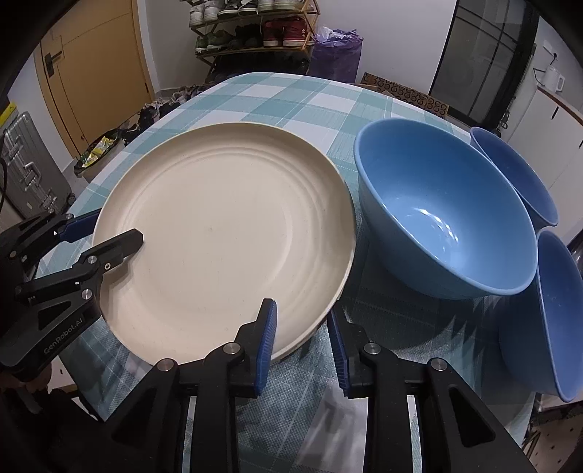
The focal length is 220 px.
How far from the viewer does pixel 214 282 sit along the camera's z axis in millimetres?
149

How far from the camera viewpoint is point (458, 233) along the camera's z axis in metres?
0.197

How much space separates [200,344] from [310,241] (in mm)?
102

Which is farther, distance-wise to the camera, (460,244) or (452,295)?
(460,244)

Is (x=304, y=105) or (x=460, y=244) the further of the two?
(x=304, y=105)

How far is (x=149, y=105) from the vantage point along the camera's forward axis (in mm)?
1186

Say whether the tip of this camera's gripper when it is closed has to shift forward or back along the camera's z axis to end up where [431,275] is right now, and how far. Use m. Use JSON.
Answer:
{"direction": "back", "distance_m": 0.027}

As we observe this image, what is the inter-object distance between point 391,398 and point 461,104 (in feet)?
7.662

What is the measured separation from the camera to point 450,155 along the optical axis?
0.176m

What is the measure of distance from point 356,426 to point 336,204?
16.5 cm

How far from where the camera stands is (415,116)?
0.377 m

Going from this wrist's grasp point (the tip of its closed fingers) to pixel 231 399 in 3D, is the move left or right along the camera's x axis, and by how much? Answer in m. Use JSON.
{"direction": "left", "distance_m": 0.022}

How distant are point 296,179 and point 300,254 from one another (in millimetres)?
66

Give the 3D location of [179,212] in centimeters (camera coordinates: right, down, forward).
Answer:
(-10.5, -3.3, 16.9)

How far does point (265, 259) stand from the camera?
15.7cm

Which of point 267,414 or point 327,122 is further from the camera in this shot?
point 327,122

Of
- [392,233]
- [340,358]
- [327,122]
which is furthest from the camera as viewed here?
[327,122]

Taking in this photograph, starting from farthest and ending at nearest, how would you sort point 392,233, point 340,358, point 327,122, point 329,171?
1. point 327,122
2. point 329,171
3. point 392,233
4. point 340,358

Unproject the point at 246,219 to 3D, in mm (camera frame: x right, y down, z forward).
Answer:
(-43, -25, 170)

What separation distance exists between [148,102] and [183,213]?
7.666ft

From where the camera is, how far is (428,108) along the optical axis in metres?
0.940

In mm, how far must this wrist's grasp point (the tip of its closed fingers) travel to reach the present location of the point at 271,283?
33

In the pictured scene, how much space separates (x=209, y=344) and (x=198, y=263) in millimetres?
62

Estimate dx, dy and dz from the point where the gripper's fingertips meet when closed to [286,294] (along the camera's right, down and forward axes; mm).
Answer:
(-12, -9, 12)

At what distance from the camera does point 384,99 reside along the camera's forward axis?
1.352 feet

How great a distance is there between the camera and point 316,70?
0.799 meters

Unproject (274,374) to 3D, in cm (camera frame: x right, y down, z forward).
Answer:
(-2.0, 8.7, 14.0)
